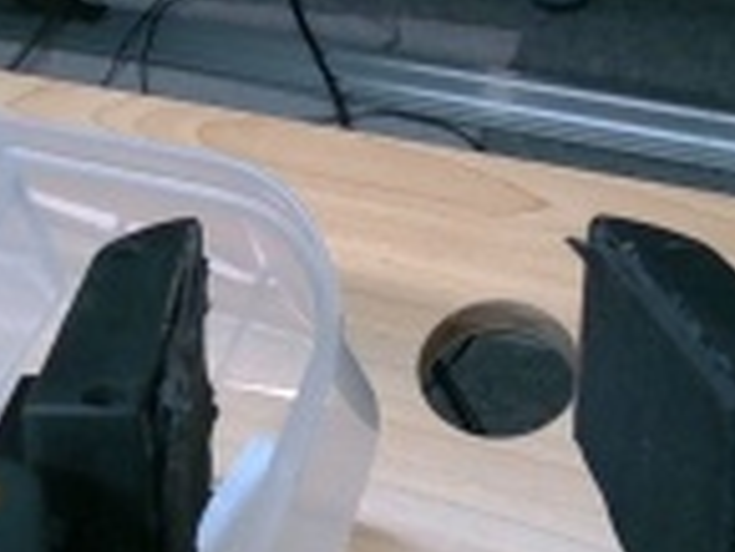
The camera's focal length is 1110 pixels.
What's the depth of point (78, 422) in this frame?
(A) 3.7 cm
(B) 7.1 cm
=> (B)
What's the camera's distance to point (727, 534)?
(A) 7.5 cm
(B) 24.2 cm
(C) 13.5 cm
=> (A)
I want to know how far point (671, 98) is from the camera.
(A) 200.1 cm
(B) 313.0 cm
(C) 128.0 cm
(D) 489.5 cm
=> (C)
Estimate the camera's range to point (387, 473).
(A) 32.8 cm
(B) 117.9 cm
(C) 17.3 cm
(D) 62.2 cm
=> (A)
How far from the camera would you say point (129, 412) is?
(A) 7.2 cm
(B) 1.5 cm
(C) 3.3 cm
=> (A)
